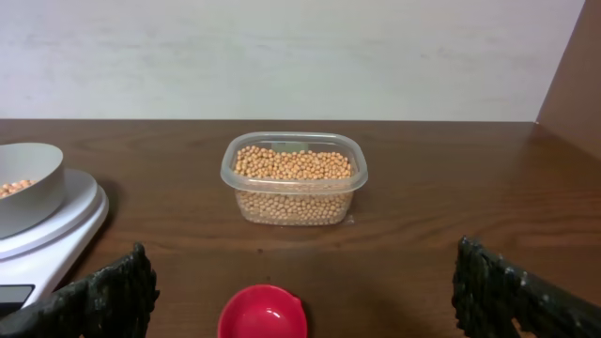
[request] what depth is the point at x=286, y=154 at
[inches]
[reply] Maybe 15.2 inches.
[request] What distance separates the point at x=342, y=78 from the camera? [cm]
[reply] It's about 58.1 centimetres away.
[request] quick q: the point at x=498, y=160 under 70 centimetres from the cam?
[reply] Yes.
